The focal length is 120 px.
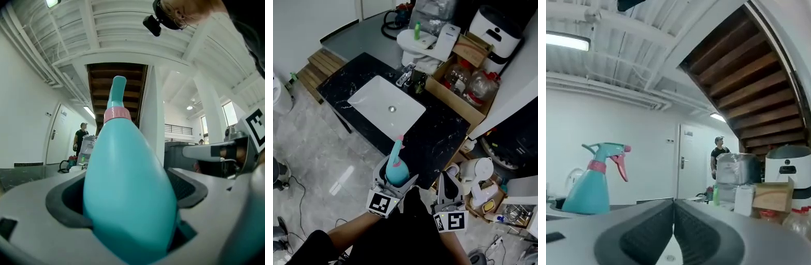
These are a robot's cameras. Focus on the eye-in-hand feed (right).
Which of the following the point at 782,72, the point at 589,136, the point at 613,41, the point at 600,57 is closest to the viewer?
the point at 782,72

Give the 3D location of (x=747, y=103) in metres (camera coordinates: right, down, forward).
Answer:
(1.165, -0.497, 1.898)

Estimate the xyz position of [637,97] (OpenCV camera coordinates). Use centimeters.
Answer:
(-85.7, -74.9, 247.2)

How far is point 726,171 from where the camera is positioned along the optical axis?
162.8 cm

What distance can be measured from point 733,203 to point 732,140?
140.71 inches

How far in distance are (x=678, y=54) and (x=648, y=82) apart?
2.498ft

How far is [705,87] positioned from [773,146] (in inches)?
68.48

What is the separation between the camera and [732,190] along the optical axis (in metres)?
1.48

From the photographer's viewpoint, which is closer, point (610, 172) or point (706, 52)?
point (706, 52)

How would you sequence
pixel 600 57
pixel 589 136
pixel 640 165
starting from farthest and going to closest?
pixel 640 165 > pixel 589 136 > pixel 600 57

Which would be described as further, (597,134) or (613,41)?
(597,134)

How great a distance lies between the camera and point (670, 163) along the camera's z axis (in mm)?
2968

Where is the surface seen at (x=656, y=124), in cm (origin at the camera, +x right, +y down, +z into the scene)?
(-53.2, -19.4, 300.9)

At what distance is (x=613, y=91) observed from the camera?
2.24 metres

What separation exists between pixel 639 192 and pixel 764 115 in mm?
2850

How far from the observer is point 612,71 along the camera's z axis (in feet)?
7.11

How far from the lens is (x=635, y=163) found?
2516mm

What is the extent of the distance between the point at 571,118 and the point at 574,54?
120.6 centimetres

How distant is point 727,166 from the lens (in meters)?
1.63

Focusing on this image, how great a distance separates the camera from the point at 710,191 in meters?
2.55

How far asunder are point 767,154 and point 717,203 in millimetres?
794

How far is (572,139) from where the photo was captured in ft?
6.32

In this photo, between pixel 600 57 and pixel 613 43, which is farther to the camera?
pixel 600 57
